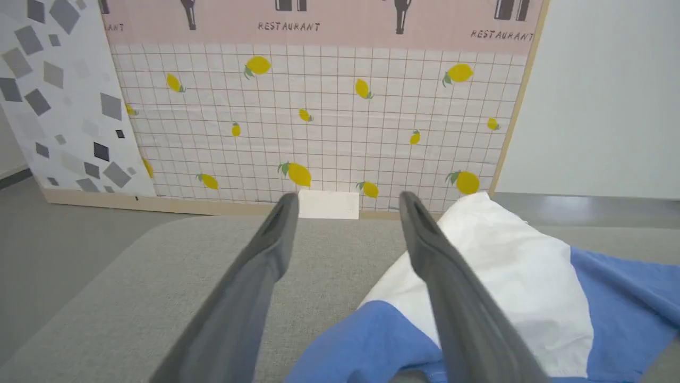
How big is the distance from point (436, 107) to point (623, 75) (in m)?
0.671

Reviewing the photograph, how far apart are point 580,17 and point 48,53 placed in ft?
5.547

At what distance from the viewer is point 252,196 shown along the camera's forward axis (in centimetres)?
100.7

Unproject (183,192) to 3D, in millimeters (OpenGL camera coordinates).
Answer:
(-614, -43, -1026)

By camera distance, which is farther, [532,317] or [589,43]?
[589,43]

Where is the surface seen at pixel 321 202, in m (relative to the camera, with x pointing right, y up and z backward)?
(-0.060, -0.072, -0.911)

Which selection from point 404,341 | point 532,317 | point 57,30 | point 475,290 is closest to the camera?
point 475,290

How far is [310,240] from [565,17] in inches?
40.33

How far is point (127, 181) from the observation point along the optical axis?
3.333ft

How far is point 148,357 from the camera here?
232mm

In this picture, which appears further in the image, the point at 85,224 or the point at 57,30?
the point at 85,224

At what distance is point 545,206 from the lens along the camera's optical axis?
1.098 meters

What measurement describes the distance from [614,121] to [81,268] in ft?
6.195

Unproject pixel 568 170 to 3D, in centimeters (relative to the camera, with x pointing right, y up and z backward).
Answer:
(90.8, 4.5, -101.0)

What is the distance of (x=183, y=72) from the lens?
31.82 inches

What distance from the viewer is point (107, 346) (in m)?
0.242

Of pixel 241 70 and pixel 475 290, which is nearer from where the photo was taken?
pixel 475 290

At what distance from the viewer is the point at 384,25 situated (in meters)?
0.718

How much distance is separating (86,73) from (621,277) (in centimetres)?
135.4

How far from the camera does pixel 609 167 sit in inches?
38.98

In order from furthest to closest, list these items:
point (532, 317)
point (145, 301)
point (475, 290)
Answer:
point (145, 301)
point (532, 317)
point (475, 290)

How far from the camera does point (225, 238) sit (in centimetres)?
38.9

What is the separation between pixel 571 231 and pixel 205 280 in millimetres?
566
